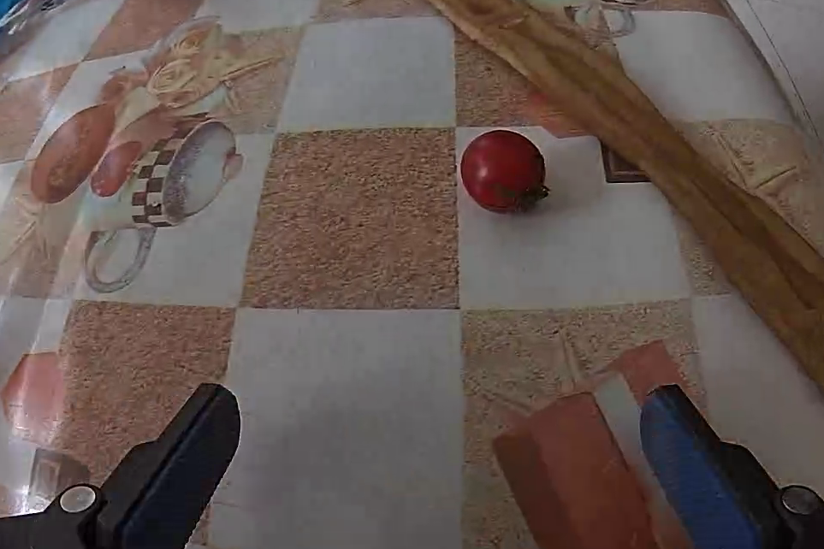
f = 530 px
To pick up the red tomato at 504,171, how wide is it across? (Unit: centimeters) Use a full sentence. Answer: The real-world width of the red tomato at 504,171 is close to 2.3 centimeters.
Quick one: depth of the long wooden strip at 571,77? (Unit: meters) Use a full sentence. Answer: The long wooden strip at 571,77 sits 0.165 meters from the camera.
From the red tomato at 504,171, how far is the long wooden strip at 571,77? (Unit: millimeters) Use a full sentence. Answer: As the crow flies, the red tomato at 504,171 to the long wooden strip at 571,77 is 52 millimeters.
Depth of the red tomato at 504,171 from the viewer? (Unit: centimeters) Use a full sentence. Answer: The camera sees the red tomato at 504,171 at a depth of 13.7 centimeters.
